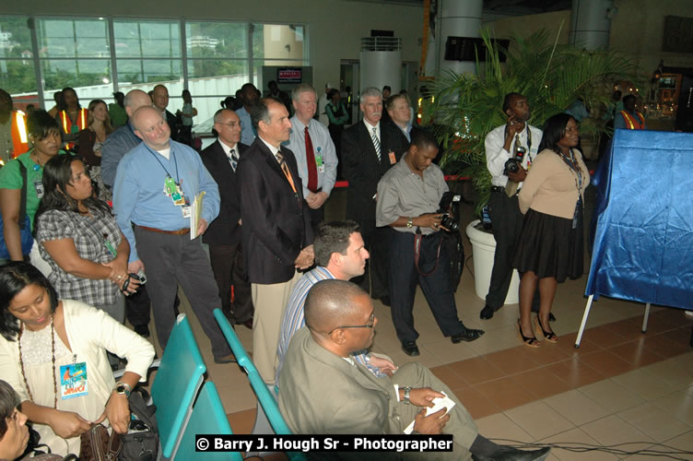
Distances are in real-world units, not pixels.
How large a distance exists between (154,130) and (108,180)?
1020 mm

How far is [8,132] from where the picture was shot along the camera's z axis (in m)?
4.07

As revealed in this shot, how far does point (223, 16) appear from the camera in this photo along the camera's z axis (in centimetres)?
1513

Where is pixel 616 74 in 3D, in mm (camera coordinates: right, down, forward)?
(2461, -1421, 4543)

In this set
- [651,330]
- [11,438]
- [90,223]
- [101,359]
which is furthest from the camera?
[651,330]

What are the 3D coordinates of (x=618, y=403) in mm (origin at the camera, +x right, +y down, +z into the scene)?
(1736, 1102, 3184)

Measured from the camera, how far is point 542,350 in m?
3.84

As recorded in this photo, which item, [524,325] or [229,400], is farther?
[524,325]

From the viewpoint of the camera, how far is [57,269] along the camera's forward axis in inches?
108

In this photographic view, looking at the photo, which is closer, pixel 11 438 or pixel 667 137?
pixel 11 438

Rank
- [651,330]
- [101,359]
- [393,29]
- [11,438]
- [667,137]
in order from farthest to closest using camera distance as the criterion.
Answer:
[393,29] → [651,330] → [667,137] → [101,359] → [11,438]

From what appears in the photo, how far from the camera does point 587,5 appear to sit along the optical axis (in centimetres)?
1269

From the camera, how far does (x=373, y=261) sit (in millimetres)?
4785

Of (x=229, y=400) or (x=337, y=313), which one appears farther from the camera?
(x=229, y=400)

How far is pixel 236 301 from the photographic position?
14.2 feet

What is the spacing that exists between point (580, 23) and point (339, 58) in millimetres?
7335

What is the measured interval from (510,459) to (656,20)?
52.7 feet

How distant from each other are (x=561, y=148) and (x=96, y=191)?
10.3ft

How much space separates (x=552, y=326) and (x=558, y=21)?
497 inches

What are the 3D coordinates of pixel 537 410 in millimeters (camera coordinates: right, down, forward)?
(1189, 1120, 3104)

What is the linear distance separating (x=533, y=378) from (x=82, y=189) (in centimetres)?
308

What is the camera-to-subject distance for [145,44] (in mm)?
14883

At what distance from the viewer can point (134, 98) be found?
13.2 ft
